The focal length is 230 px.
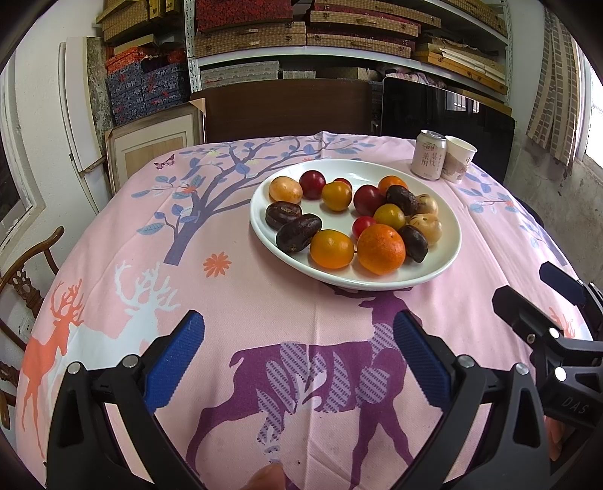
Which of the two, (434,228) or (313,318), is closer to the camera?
(313,318)

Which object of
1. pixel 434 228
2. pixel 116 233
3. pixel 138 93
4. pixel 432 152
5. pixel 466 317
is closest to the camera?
pixel 466 317

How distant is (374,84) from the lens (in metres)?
0.880

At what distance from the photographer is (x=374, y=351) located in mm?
167

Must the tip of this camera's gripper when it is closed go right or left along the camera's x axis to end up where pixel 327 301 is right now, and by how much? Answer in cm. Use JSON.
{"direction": "right", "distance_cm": 2.7}

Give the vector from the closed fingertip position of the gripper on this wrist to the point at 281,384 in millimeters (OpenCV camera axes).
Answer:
(-12, 65, 20)

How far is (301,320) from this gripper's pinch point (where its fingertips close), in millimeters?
65

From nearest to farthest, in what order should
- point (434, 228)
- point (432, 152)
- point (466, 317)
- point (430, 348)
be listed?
point (430, 348) → point (466, 317) → point (434, 228) → point (432, 152)

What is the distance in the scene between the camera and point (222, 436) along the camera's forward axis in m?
0.117

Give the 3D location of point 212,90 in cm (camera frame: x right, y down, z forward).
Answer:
(-41.4, -77.0, 88.0)

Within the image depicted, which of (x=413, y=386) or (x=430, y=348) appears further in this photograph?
(x=413, y=386)

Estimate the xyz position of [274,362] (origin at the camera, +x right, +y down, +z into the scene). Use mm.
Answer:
(-18, 88, 163)

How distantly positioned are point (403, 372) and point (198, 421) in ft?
0.527

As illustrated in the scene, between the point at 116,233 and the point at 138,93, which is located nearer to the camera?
the point at 116,233

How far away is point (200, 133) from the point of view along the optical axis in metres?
0.949

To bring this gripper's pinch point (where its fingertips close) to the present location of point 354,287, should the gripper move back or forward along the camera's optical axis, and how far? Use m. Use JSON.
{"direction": "forward", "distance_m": 0.046}

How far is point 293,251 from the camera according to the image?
0.220m

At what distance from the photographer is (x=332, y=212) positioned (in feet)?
0.961

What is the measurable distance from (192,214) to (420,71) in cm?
136.5

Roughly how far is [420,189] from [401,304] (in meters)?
0.194

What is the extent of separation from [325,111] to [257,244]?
0.984m

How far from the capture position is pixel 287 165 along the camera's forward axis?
16.20 inches

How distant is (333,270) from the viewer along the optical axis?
8.55 inches

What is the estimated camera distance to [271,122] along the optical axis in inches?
39.12

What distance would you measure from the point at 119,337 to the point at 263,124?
1079 millimetres

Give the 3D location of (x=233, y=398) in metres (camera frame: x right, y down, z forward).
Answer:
(-0.047, 0.110, 0.140)
